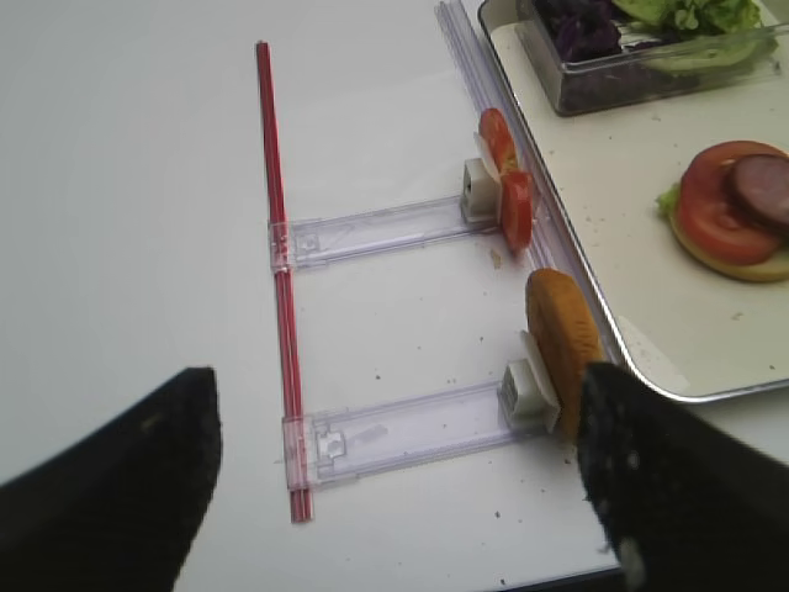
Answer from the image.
How far do the fingertips need to slide left or right to match up with the tomato slice at (515, 184)? Use a full sentence. Answer: For the fingers to line up with the tomato slice at (515, 184), the hand should shift 71 millimeters to the right.
Find the distance between the red strip at (286, 320) and the camera. Use a full sentence. Answer: Along the camera's viewing axis, the red strip at (286, 320) is 377 millimeters out.
The red strip at (286, 320) on the left side of the tool? Yes or no? Answer: Yes.
